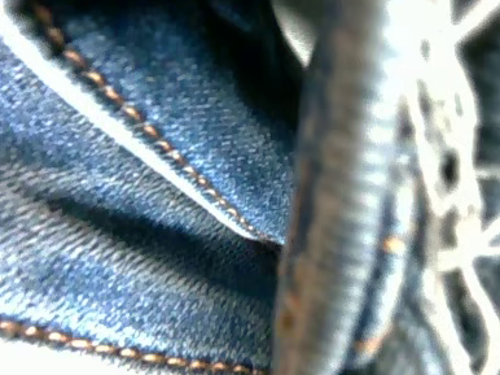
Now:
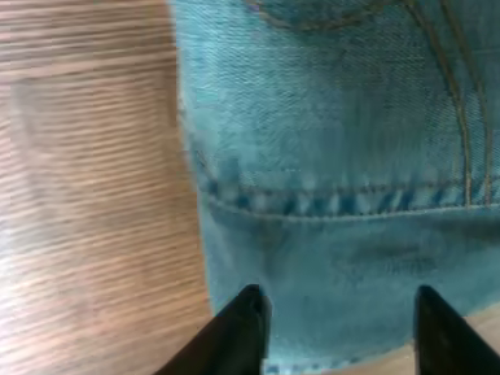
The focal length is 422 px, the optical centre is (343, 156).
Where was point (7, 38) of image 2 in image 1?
out of view
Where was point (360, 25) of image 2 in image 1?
out of view
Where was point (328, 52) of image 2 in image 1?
out of view
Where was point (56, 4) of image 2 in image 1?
out of view
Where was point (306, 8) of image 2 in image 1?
out of view
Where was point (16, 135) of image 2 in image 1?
out of view
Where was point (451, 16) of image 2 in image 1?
out of view
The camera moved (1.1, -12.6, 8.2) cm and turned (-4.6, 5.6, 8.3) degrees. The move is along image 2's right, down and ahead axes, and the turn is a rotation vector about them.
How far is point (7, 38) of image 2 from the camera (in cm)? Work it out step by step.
Match in image 1: out of view, so can't triangulate
Depth by eye: about 10.1 cm
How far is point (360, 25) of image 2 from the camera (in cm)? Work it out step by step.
Match in image 1: out of view, so can't triangulate
Depth by eye: about 13.2 cm
